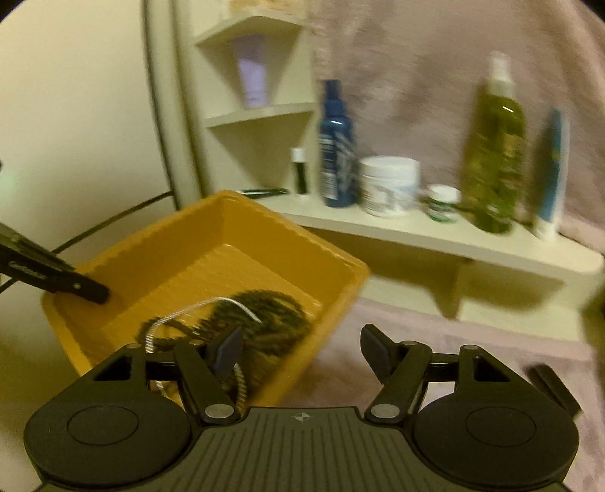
Identify the one closer to the camera: point <391, 480> or point <148, 196>. Reply in plain English.
Looking at point <391, 480> and point <148, 196>, the camera sits closer to point <391, 480>.
Work out how far point <158, 50> is from point <121, 218>. Reply in plain English.
Measured point to point, point <158, 50> and point <121, 218> are 354 mm apart.
Say the depth of point <121, 218>. Reply in plain English.
Point <121, 218> is at a depth of 467 mm.
Point <221, 131> closer than 300 mm to the lens?
no
Looking at this photo, what's the depth of point <514, 246>? Reply in plain English.
Point <514, 246> has a depth from the camera of 212 mm.
Guess how far point <158, 50> is from the lens. Reply in plain English.
Seen from the camera, point <158, 50> lies at a depth of 391 mm.
